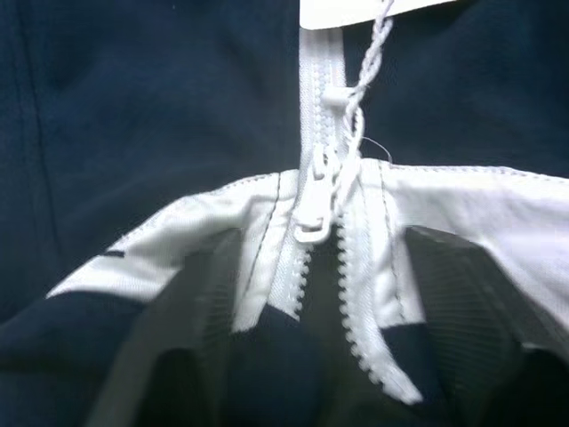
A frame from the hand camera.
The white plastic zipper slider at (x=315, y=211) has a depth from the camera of 9.8 cm.
